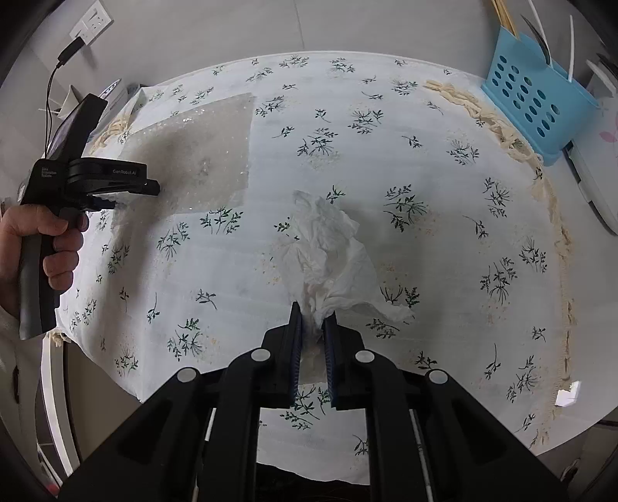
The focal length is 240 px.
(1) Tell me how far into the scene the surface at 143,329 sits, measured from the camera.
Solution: approx. 7.5 in
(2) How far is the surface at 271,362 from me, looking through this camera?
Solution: approx. 2.8 in
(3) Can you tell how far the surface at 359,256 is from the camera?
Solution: approx. 5.1 in
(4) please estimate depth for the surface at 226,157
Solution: approx. 9.4 in
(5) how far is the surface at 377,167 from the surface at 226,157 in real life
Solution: approx. 6.5 in
